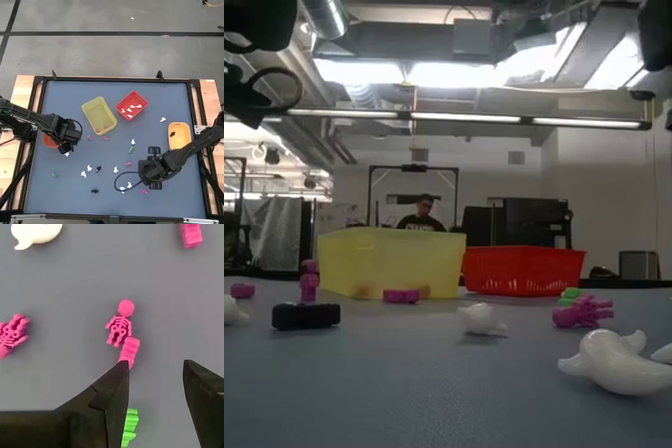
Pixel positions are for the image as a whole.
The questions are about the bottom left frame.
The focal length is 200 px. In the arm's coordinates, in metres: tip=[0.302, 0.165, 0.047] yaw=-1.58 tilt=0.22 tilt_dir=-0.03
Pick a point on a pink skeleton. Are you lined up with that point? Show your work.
Pink skeleton: pixel (119, 326)
Going straight down, the gripper lands at: (152, 350)
Offset right in the picture ≈ -0.024 m
Offset up in the picture ≈ 0.020 m
Picture right, in the arm's axes = (cos(yaw), sin(yaw)) = (cos(-1.58), sin(-1.58)) = (-0.009, -1.000)
Picture up, in the arm's axes = (-sin(yaw), cos(yaw)) = (1.000, -0.009)
Move = offset right × picture right + offset up × picture up = -0.024 × (-0.009, -1.000) + 0.020 × (1.000, -0.009) = (0.020, 0.024) m
Goal = tip + move = (0.302, 0.165) + (0.020, 0.024) = (0.322, 0.189) m
Distance to move = √(0.020² + 0.024²) = 0.031 m
Lined up (within 0.02 m)? 0.031 ≥ 0.02, so no
